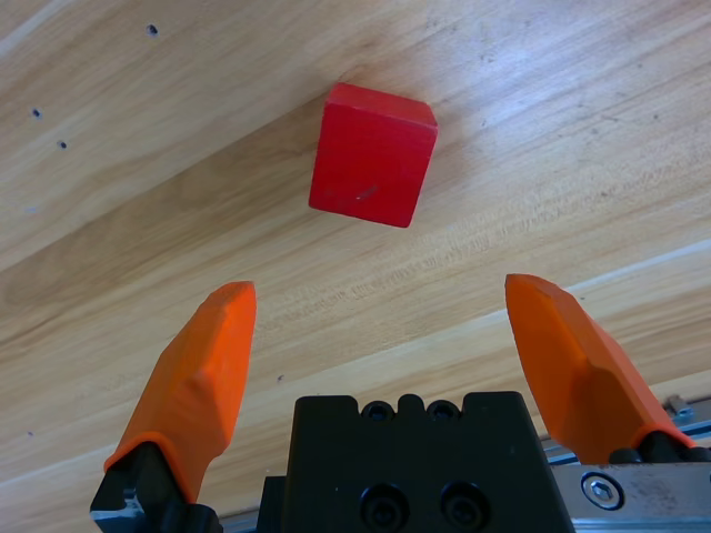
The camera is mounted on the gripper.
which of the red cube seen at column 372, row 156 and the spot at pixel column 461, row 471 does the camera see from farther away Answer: The red cube seen at column 372, row 156
